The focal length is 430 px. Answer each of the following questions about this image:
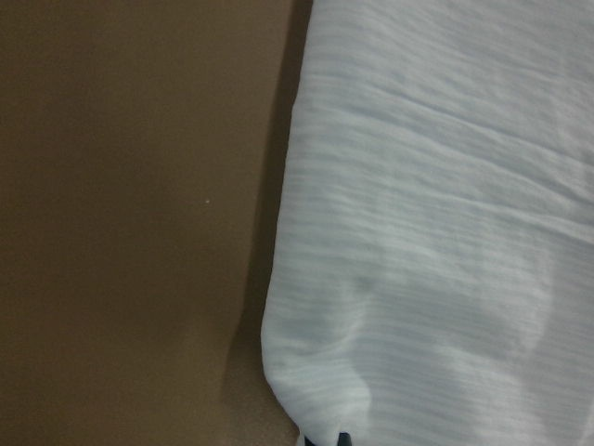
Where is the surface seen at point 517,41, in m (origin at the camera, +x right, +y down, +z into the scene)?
(0.087, -0.073, 0.169)

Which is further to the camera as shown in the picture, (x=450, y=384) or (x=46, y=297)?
(x=450, y=384)

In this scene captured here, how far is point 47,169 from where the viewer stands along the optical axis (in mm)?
140

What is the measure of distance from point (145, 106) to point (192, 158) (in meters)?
0.023

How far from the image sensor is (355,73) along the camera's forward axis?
6.00 inches

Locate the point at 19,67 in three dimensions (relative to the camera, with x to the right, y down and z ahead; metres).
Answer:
(-0.088, -0.050, 0.136)

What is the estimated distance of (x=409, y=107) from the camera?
0.158m

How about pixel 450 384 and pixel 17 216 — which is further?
pixel 450 384

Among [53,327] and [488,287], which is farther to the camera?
[488,287]

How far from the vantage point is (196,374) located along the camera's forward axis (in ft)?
0.503

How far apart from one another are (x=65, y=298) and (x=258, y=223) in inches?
2.71

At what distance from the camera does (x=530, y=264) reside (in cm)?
17.4

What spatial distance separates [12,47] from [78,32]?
0.021 meters

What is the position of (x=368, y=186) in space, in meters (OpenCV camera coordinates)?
(0.026, -0.014, 0.155)

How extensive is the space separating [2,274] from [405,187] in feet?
0.458

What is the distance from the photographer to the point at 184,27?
0.145 m

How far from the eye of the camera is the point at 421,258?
0.532 ft

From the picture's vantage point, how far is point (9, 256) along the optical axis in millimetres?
139

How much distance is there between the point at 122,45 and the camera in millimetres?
142

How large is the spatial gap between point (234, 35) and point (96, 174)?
66 millimetres

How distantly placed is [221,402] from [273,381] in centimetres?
2.4
